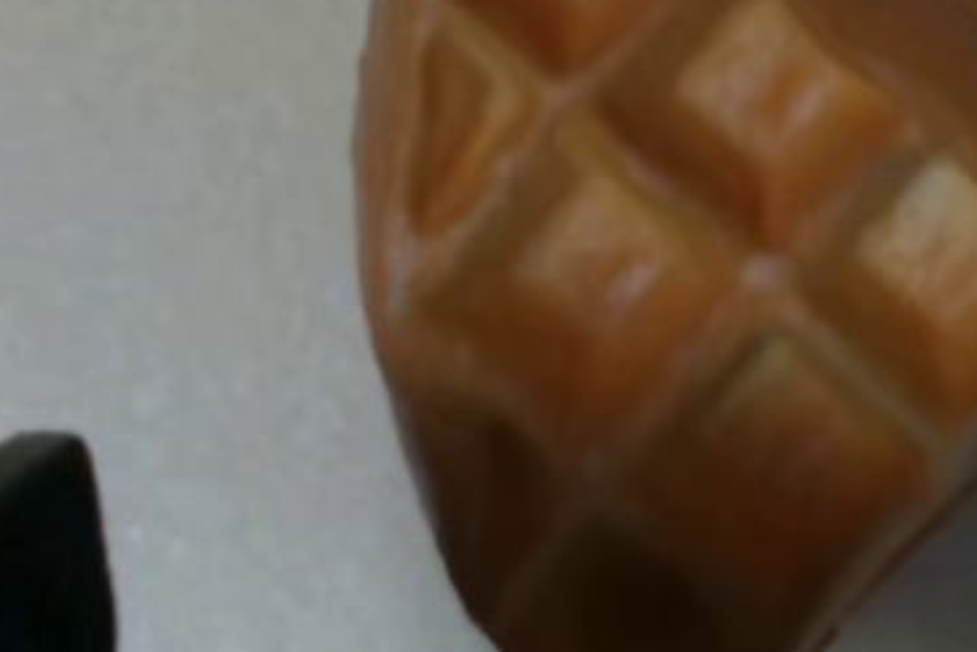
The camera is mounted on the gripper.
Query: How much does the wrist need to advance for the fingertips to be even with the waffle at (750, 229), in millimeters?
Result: Approximately 26 millimeters.
